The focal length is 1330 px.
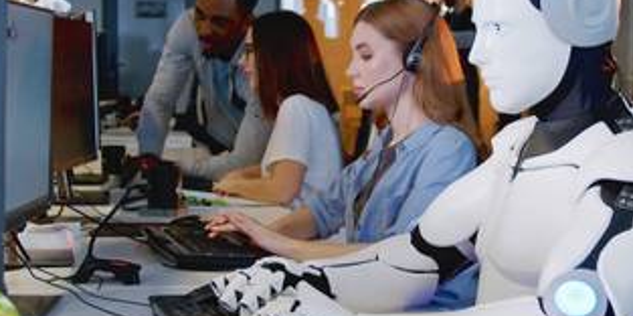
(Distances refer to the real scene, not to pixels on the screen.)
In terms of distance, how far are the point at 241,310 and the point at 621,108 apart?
2.09 feet

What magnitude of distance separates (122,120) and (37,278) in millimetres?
5556

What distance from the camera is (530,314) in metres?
1.71

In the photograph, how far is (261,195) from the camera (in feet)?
13.0

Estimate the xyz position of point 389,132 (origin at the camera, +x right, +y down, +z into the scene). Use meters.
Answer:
(0.17, -0.06, 3.09)

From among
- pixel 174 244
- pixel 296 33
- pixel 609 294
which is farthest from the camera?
pixel 296 33

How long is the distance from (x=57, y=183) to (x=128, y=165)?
39cm

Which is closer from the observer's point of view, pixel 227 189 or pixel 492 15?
pixel 492 15

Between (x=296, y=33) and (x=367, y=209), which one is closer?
(x=367, y=209)

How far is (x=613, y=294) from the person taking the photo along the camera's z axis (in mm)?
1722

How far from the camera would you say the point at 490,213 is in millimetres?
2081

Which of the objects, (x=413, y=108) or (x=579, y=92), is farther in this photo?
(x=413, y=108)

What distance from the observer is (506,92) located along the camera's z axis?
198 centimetres

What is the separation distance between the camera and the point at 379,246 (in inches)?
88.7

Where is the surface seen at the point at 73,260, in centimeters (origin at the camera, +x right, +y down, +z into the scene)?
(-48, 20, 271)

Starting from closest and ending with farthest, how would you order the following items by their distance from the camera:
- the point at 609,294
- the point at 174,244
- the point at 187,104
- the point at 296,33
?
the point at 609,294, the point at 174,244, the point at 296,33, the point at 187,104

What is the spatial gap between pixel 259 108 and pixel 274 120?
0.19 m

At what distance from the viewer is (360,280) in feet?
7.23

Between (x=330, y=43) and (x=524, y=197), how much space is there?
1359cm

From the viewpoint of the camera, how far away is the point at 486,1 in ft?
6.51

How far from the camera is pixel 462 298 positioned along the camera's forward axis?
245 cm

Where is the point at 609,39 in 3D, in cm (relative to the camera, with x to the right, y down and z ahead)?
(44, -18, 199)

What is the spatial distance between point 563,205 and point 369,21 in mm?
1224
